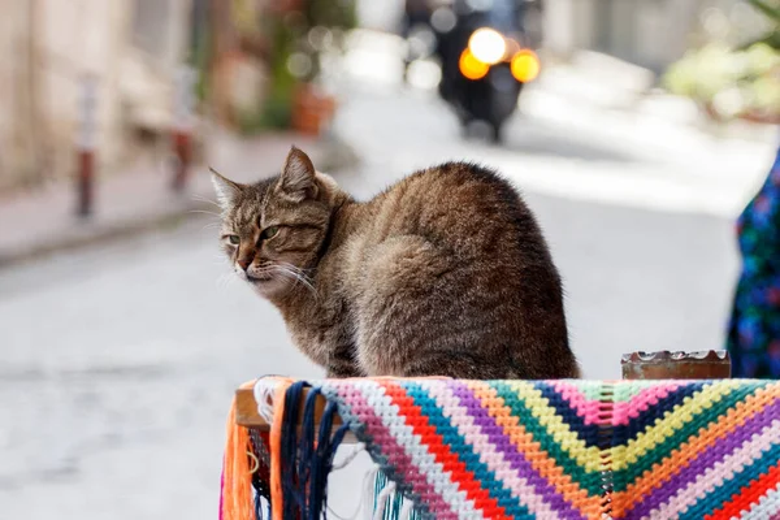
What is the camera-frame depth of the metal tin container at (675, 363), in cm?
334.5
